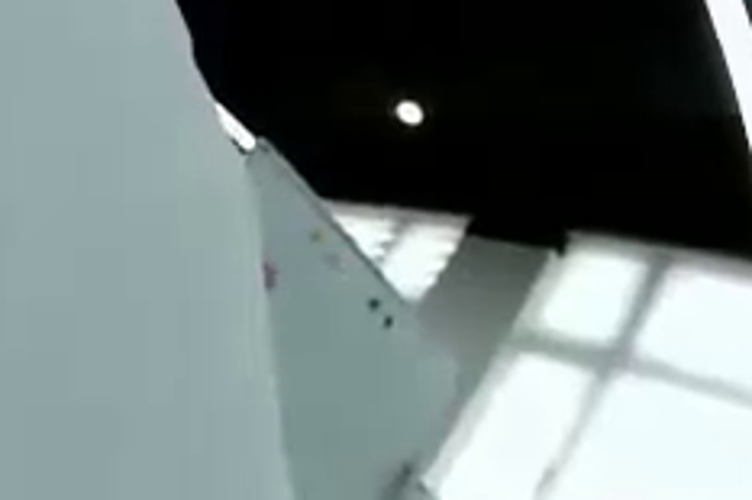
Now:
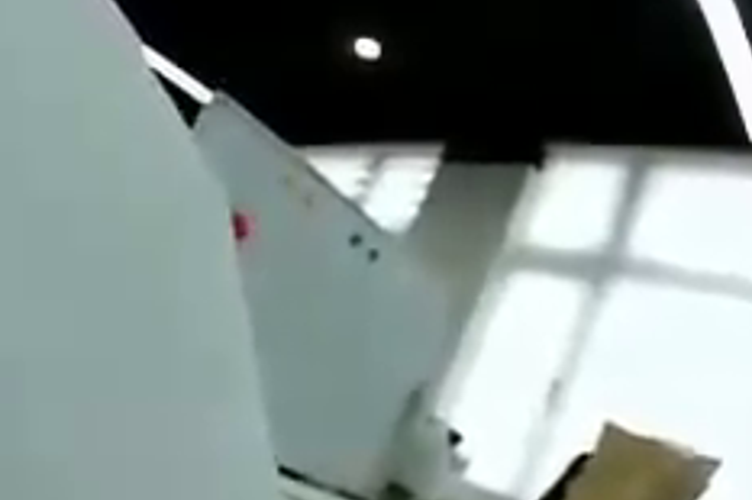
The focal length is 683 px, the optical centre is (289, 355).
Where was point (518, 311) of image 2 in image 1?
[521, 393]
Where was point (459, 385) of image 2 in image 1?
[453, 459]
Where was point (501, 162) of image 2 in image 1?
[524, 243]
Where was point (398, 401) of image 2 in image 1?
[392, 468]
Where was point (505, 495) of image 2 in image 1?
out of view
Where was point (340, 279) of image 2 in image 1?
[355, 340]
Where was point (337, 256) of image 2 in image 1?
[354, 317]
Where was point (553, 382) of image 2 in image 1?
[547, 469]
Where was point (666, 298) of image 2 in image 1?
[669, 397]
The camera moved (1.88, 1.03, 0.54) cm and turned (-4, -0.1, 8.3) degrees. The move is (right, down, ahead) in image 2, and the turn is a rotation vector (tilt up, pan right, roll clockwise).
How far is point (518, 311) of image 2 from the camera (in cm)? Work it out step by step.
Match in image 1: (521, 393)
Lens distortion: too large to triangulate
Depth ≈ 310.3 cm
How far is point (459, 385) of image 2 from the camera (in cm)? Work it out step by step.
Match in image 1: (453, 459)
Lens distortion: small
With the camera's turn undone = (453, 459) rotated by (4, 0.1, -8.3) degrees = (463, 386)
Parallax in x = 463 - 459 = 4 px, too small to triangulate
Depth ≈ 315.7 cm
